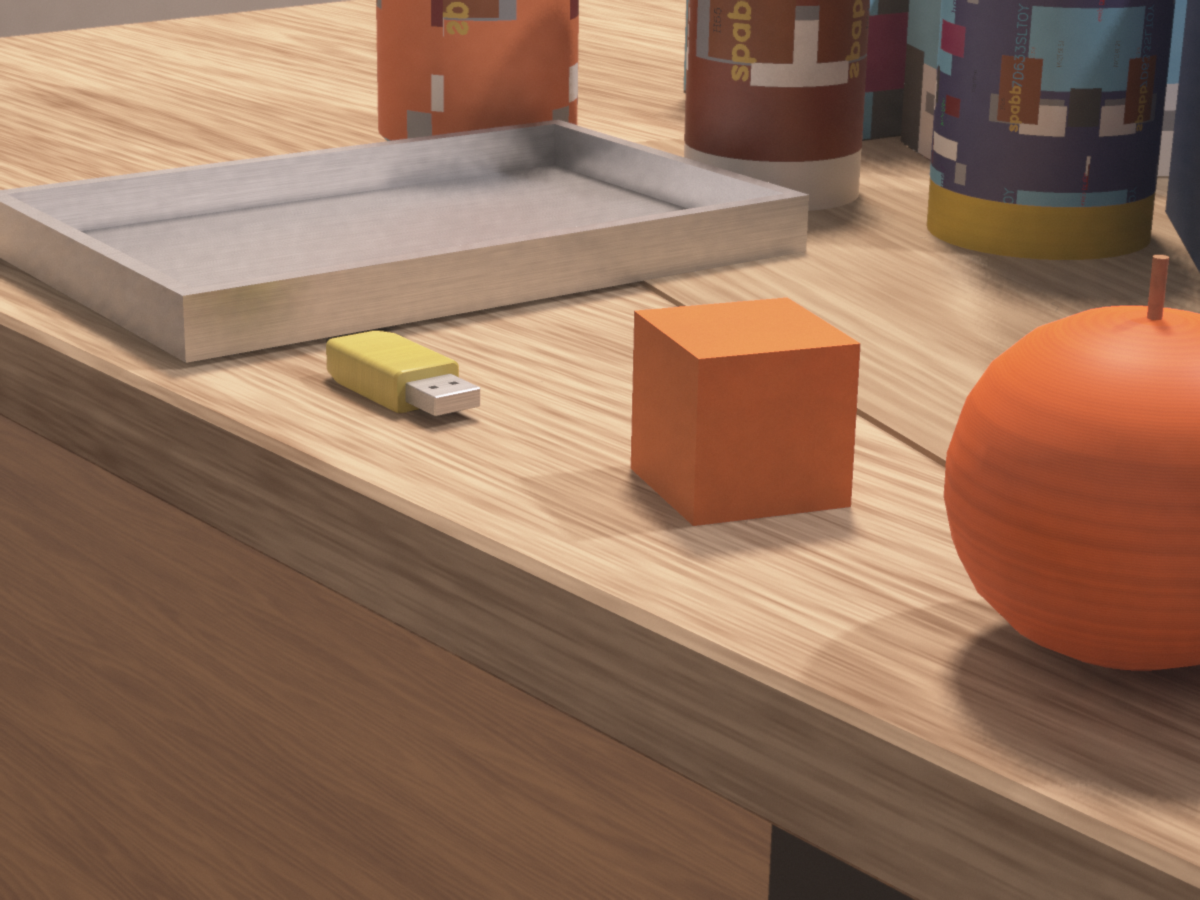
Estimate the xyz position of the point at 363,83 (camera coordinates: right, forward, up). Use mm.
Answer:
(-90, 862, 140)

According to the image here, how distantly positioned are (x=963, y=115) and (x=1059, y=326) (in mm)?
269

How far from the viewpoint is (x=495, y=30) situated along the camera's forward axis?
703 millimetres

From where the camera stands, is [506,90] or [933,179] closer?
[933,179]

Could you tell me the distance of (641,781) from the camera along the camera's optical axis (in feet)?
6.060

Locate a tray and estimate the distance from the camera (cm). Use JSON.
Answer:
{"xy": [381, 220], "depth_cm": 64.1}

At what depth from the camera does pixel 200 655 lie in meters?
2.060

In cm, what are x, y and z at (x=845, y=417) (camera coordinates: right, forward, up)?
(4.8, 44.0, 0.6)

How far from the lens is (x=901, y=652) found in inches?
15.10

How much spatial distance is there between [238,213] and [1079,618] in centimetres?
35.5

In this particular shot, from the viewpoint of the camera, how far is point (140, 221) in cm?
63.4

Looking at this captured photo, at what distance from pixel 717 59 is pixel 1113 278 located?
0.448 feet

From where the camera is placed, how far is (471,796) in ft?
5.965

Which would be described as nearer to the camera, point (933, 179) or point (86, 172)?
point (933, 179)

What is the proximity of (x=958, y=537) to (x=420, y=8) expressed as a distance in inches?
15.15

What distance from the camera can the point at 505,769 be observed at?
186.2 cm

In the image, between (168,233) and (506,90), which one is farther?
(506,90)

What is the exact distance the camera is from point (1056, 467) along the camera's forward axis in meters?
0.348
